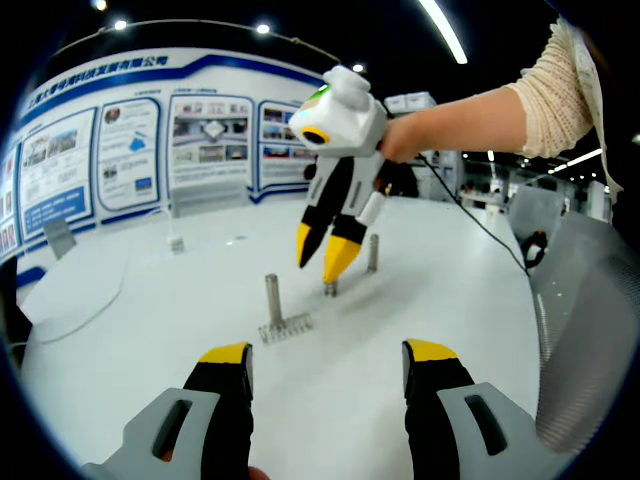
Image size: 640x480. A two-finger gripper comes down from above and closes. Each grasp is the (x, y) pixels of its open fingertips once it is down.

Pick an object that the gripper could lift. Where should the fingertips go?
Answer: [[256, 303], [293, 305]]

